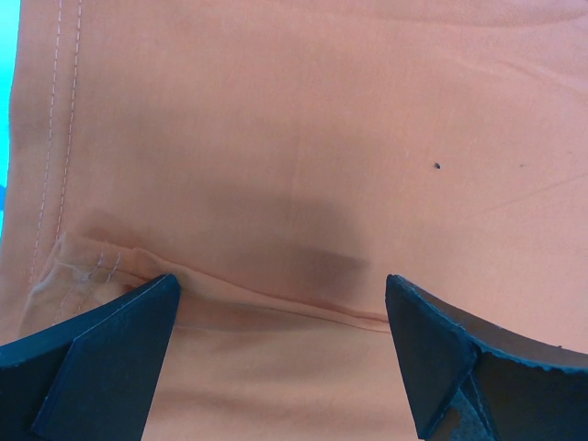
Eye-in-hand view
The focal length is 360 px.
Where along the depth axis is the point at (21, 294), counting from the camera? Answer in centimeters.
About 14.0cm from the camera.
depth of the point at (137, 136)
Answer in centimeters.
I'd say 13.3cm.
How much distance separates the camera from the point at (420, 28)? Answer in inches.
5.6in or so.
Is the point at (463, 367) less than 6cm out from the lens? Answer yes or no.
No
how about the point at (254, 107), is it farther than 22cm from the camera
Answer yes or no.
No
